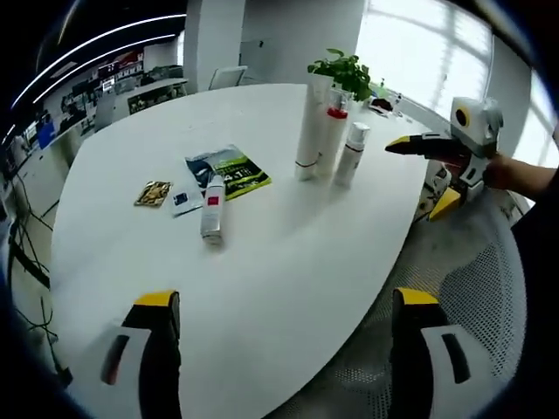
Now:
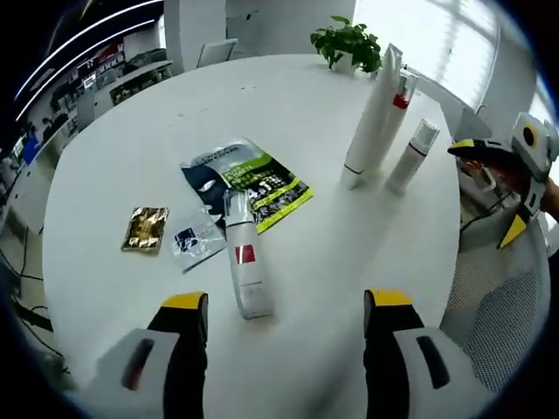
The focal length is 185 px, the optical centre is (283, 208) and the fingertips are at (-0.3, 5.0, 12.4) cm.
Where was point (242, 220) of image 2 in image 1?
[216, 184]
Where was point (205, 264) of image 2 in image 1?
[190, 213]
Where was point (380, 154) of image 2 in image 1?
[324, 155]
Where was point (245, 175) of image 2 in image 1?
[227, 167]
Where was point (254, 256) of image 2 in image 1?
[218, 202]
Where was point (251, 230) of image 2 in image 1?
[221, 190]
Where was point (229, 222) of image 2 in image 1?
[209, 185]
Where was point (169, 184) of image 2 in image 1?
[174, 169]
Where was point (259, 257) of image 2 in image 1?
[222, 203]
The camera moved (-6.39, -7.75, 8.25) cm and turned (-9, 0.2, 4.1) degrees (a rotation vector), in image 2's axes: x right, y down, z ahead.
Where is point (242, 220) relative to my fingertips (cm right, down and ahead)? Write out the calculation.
In image 1: (216, 184)
Lens distortion: small
Without the rotation = (216, 184) rotated by (9, -0.2, -4.1) degrees = (210, 159)
Parallax in y = 159 - 220 = -61 px
Pixels from centre = 159 - 208 = -49 px
Depth = (focal length * move down - pixels from centre * move ahead) / parallax = (185 * (-7.75) - (-49) * 8.25) / (-61) = (-1433.75 - (-404.25)) / (-61) = -1029.5 / (-61) = 16.9 cm
Right of the camera = (x - centre x) * depth / focal length = (242 - 283) * 16.9 / 185 = -3.7 cm
Down from the camera = (y - centre y) * depth / focal length = (220 - 208) * 16.9 / 185 = 1.1 cm
Offset = (right, down, depth) - fingertips = (-3.7, 1.1, 16.9) - (-0.3, 5.0, 12.4) = (-3.4, -3.9, 4.5) cm
Between the fingers? no
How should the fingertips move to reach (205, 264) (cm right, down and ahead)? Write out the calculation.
In image 1: (190, 213)
Lens distortion: small
Without the rotation = (190, 213) rotated by (9, -0.2, -4.1) degrees = (188, 191)
Parallax in y = 191 - 264 = -73 px
Pixels from centre = 191 - 208 = -17 px
Depth = (focal length * move down - pixels from centre * move ahead) / parallax = (185 * (-7.75) - (-17) * 8.25) / (-73) = (-1433.75 - (-140.25)) / (-73) = -1293.5 / (-73) = 17.7 cm
Right of the camera: about -8.2 cm
Down from the camera: about 5.8 cm
Offset = (right, down, depth) - fingertips = (-8.2, 5.8, 17.7) - (-0.3, 5.0, 12.4) = (-7.9, 0.8, 5.3) cm
Between the fingers? no
